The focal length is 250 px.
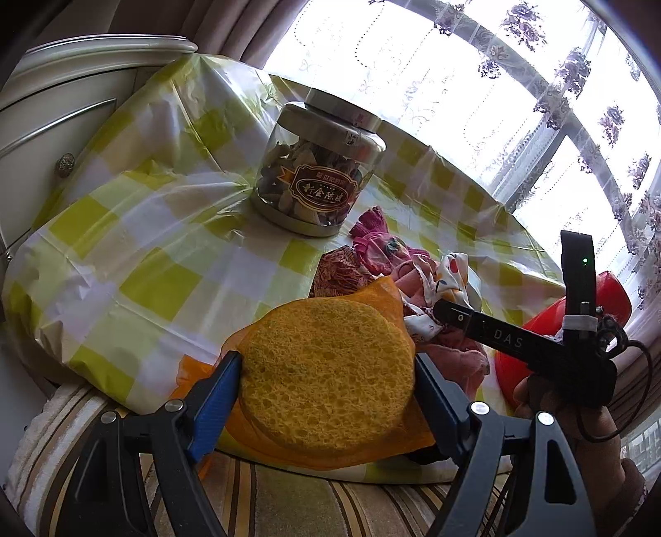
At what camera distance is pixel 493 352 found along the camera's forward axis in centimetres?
32.3

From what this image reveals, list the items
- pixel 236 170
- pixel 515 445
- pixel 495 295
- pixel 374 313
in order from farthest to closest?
1. pixel 495 295
2. pixel 236 170
3. pixel 374 313
4. pixel 515 445

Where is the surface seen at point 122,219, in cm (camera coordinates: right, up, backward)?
(-18.6, 6.0, -17.2)

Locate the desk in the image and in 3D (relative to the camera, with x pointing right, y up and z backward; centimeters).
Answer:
[136,264], at (-15.9, 1.7, -17.1)

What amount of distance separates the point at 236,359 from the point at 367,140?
0.240 meters

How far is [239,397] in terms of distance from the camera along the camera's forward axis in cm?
9.3

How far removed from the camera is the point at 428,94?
464 mm

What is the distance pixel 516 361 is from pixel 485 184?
1.715 ft

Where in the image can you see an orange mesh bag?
(383,298)

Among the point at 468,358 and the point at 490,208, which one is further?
the point at 490,208

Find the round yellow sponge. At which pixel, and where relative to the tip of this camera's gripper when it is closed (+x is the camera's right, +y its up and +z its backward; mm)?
(326,371), offset (0, 0, 33)

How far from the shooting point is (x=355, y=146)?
0.752ft

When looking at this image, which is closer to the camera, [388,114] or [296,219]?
[296,219]

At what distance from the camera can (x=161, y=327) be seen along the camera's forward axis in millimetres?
155

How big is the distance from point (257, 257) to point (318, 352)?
17.0 centimetres

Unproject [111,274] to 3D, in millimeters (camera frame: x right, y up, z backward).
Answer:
(-173, 8, -152)

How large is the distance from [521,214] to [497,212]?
183 millimetres

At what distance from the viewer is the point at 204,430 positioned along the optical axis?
0.067 metres

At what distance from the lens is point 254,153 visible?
334 millimetres

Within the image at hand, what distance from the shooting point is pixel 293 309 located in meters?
0.114
